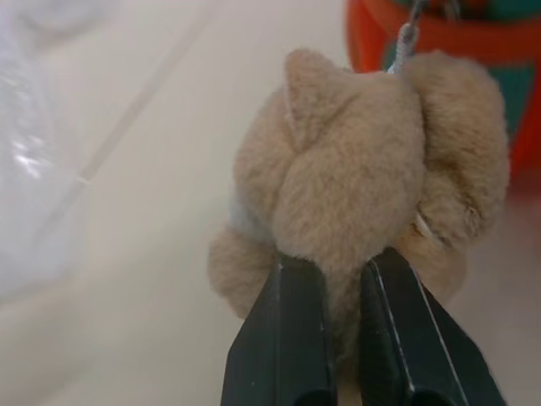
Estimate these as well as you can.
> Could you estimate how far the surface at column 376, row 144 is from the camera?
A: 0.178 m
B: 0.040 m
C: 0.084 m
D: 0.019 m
C
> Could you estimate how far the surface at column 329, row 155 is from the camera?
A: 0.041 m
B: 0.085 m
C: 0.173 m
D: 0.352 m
B
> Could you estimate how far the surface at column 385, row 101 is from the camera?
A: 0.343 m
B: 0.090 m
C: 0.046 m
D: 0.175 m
B
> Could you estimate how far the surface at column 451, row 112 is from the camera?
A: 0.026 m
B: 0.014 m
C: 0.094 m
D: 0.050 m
C
